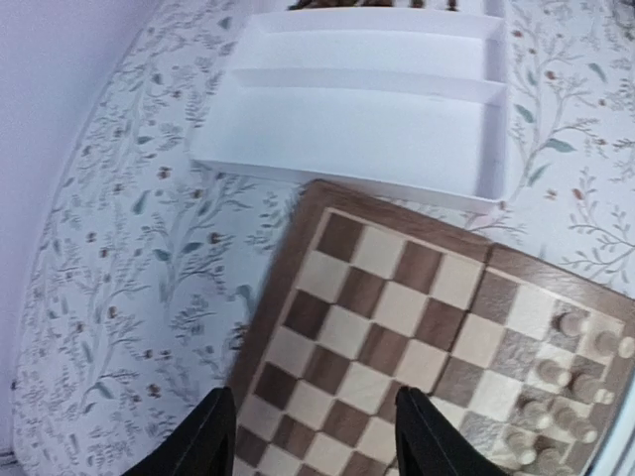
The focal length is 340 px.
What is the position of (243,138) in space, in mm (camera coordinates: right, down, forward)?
(-70, -94, 320)

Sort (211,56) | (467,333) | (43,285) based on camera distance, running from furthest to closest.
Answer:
1. (43,285)
2. (211,56)
3. (467,333)

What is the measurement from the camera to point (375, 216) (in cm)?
23.9

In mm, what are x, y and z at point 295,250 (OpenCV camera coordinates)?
(-14, 13, 254)

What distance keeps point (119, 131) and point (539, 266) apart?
0.49 metres

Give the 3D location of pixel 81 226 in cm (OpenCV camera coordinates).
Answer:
(-31.4, -0.9, 38.3)

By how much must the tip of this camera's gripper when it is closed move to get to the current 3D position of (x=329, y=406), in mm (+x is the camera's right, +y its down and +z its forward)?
(11, 71, 127)

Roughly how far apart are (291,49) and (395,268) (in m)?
0.26

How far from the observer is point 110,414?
0.31 m

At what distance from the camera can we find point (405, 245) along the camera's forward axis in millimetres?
228

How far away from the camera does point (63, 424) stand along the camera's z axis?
0.34m

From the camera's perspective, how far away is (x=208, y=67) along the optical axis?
0.36 metres

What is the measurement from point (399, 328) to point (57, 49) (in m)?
0.59

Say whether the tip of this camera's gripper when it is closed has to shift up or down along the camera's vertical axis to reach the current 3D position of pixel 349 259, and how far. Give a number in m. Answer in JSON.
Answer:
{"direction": "up", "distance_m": 0.033}

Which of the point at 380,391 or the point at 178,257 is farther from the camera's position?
the point at 178,257

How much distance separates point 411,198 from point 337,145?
83mm

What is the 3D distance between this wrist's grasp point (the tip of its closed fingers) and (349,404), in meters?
0.14

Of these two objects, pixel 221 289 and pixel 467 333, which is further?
pixel 221 289

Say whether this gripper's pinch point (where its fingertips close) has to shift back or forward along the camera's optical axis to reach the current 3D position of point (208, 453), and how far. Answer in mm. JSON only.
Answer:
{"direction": "back", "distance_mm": 25}

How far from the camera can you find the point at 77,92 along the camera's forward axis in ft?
1.40

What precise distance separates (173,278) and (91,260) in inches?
5.87

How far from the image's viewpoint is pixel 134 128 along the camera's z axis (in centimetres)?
38.6

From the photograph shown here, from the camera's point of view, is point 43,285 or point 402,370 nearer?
point 402,370

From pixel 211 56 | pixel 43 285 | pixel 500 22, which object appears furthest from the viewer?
pixel 43 285

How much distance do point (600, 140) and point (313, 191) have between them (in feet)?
0.85

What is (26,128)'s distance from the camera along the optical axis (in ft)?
1.20

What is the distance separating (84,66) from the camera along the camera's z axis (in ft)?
1.37
